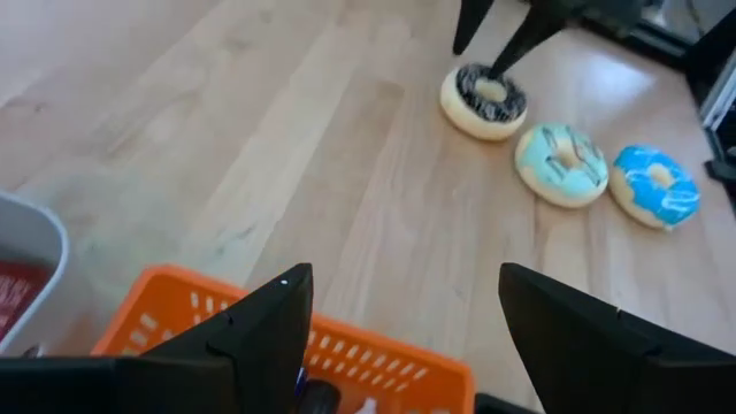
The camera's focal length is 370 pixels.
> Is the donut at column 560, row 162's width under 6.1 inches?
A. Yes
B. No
A
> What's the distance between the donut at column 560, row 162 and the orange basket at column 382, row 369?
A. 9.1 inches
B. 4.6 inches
A
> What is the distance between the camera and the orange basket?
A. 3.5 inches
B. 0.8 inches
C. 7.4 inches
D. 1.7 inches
C
